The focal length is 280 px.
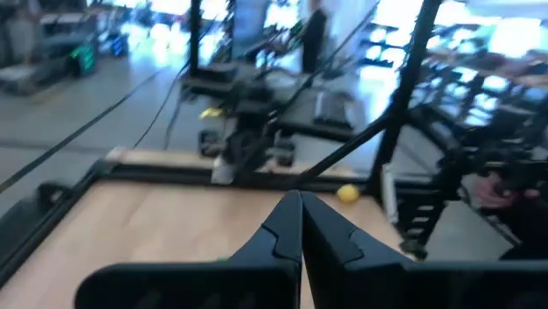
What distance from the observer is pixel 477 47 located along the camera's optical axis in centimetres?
276.7

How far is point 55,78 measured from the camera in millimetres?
3837

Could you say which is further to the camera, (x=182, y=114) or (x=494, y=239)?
(x=182, y=114)

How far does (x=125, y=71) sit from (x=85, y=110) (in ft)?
6.539

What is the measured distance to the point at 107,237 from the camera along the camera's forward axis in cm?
52.9

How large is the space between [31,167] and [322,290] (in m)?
2.689

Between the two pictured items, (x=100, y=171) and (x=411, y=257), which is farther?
(x=100, y=171)

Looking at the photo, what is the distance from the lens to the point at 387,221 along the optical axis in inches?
27.39

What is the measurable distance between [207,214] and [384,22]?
335.6cm

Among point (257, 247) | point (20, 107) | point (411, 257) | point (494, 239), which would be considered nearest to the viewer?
point (257, 247)

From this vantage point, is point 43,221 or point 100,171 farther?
point 100,171

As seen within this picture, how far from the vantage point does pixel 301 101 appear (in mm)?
1358

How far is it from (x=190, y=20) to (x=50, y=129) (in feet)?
7.832

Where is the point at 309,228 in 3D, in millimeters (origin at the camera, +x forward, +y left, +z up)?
(85, -11, -22)

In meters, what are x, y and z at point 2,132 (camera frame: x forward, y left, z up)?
(2.498, 2.396, 0.192)

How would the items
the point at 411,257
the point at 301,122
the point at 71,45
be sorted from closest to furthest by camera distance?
the point at 411,257 < the point at 301,122 < the point at 71,45

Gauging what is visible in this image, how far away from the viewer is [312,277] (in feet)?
0.281

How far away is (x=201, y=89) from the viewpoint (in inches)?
44.04

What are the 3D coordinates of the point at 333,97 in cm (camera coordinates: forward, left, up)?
(140.1, -29.5, 28.1)

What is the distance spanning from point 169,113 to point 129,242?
3.163 meters

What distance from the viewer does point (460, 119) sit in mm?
792

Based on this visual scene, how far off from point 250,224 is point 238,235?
1.77 inches

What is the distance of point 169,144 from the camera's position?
269.2 cm
